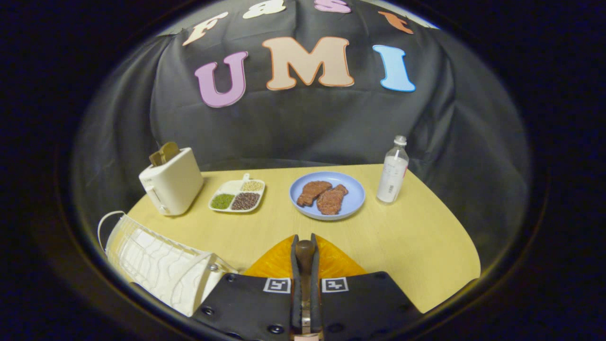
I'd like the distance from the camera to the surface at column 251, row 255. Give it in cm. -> 27.6 cm.
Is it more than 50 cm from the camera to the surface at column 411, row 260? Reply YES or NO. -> NO.
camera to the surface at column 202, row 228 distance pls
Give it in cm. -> 33.7 cm.
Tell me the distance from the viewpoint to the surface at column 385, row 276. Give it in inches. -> 2.5 in.
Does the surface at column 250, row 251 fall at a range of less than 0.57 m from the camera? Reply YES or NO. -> YES.
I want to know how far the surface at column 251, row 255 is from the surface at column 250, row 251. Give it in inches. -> 0.4 in.
